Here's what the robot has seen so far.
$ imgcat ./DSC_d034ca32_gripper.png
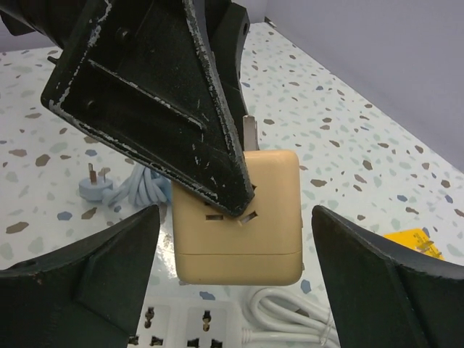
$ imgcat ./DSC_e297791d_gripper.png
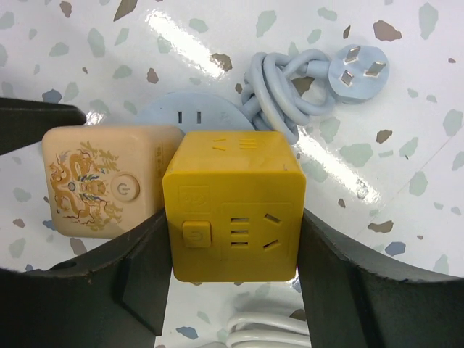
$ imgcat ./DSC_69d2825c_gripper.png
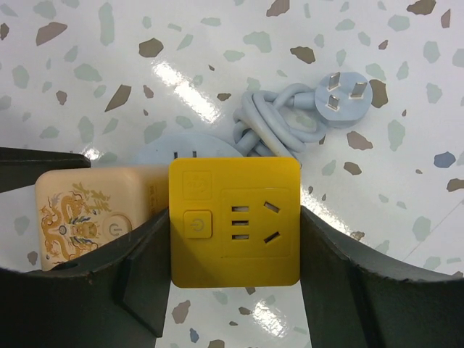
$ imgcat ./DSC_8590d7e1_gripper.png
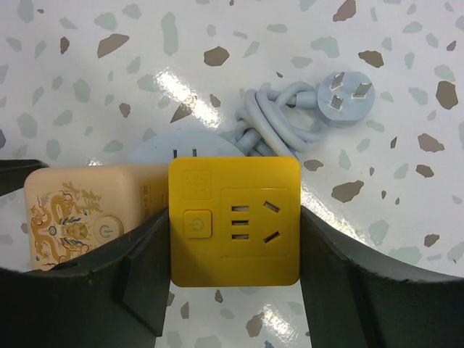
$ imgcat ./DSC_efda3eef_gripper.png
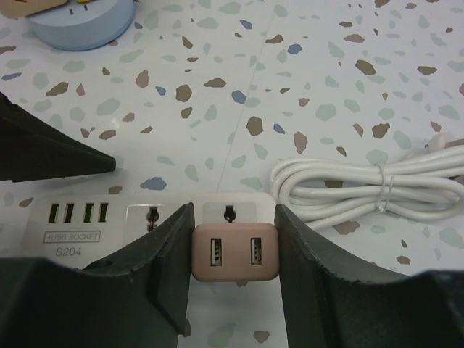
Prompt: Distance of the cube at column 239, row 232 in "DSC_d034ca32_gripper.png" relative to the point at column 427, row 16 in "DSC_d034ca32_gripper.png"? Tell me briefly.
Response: Best guess: 55.9 cm.

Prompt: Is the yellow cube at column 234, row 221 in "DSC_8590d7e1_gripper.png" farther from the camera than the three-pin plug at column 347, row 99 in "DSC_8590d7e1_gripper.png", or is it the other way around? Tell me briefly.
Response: My answer is the three-pin plug.

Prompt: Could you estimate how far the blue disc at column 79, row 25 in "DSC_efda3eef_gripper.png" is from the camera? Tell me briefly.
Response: Roughly 24.5 cm.

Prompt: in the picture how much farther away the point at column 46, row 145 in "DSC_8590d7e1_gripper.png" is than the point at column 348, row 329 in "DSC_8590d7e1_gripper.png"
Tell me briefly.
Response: Roughly 14.2 cm farther from the camera.

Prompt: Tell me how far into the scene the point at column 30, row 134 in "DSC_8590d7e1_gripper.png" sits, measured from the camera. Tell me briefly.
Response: 21.7 cm or so.

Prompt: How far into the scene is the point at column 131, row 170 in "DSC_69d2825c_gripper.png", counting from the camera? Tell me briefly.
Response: Somewhere near 13.1 cm.

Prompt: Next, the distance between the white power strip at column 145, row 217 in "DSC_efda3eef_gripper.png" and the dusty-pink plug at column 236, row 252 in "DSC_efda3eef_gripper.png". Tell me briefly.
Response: Straight line: 8.3 cm.

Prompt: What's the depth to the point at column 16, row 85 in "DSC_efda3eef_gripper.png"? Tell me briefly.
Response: About 25.0 cm from the camera.

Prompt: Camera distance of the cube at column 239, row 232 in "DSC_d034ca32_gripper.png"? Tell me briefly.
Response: 11.7 cm.

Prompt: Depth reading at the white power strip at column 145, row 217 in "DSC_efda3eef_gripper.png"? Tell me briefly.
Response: It's 18.2 cm away.

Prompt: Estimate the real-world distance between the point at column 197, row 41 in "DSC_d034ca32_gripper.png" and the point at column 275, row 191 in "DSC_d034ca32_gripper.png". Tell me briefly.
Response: Close to 6.3 cm.

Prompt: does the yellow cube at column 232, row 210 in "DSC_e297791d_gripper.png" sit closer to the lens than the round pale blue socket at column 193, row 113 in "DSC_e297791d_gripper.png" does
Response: Yep.

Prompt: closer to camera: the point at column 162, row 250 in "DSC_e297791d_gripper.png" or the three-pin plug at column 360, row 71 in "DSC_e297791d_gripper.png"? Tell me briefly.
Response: The point at column 162, row 250 in "DSC_e297791d_gripper.png".

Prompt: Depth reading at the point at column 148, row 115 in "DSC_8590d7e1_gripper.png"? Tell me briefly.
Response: It's about 21.5 cm away.

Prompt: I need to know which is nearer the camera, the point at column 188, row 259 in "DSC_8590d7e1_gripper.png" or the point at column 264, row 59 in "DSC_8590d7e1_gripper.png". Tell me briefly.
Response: The point at column 188, row 259 in "DSC_8590d7e1_gripper.png" is closest.

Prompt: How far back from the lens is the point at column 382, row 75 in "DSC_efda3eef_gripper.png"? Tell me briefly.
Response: That's 27.3 cm.

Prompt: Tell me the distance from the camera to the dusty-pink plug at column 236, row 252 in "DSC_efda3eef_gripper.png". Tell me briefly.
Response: It's roughly 12.3 cm from the lens.

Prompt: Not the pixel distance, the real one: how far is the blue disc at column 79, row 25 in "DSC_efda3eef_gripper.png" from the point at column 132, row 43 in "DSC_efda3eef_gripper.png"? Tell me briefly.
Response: Roughly 4.6 cm in a straight line.

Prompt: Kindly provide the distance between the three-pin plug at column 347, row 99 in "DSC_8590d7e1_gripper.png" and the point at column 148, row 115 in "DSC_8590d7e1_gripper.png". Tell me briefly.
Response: About 14.7 cm, straight-line.

